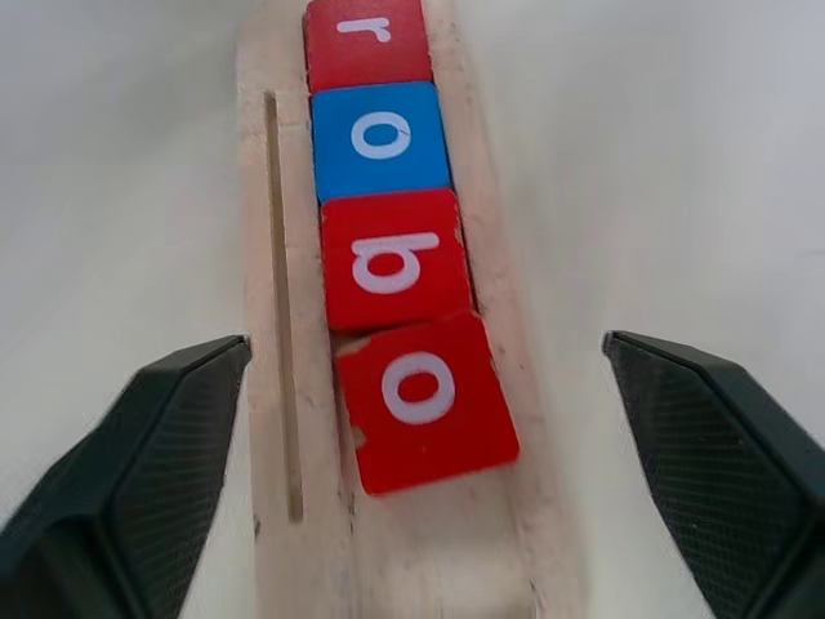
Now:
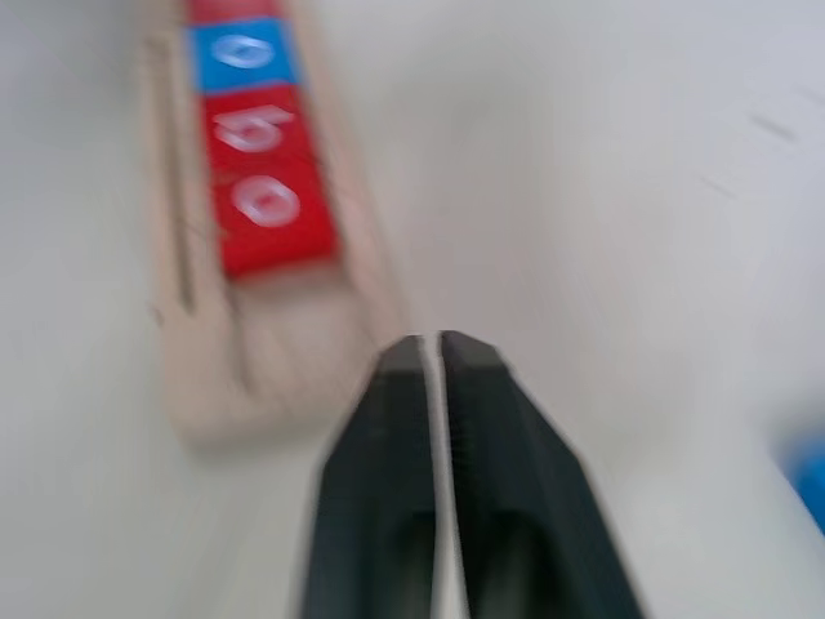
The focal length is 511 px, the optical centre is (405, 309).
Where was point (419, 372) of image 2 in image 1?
on the gripper
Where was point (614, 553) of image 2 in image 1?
on the gripper
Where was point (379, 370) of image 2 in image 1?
on the gripper
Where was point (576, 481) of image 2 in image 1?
on the gripper
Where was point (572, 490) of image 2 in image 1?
on the gripper
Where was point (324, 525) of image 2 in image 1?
on the gripper
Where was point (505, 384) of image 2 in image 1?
on the gripper
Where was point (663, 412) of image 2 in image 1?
out of view
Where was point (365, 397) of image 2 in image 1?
on the gripper
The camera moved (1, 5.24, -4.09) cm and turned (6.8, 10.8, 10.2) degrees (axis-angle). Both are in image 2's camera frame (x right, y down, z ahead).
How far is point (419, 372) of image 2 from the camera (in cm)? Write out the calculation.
Match in image 1: it moves with the camera, so can't triangulate
Depth: about 7.8 cm
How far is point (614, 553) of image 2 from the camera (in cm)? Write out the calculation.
Match in image 1: it moves with the camera, so can't triangulate
Depth: about 6.1 cm
